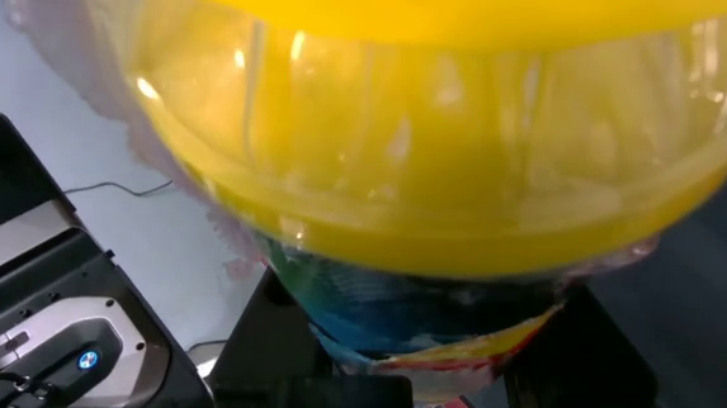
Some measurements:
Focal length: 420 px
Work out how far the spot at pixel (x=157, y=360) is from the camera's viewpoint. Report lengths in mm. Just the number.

390

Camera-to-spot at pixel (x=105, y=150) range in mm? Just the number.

1542

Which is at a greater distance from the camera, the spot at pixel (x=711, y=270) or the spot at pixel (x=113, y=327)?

spot at pixel (x=113, y=327)

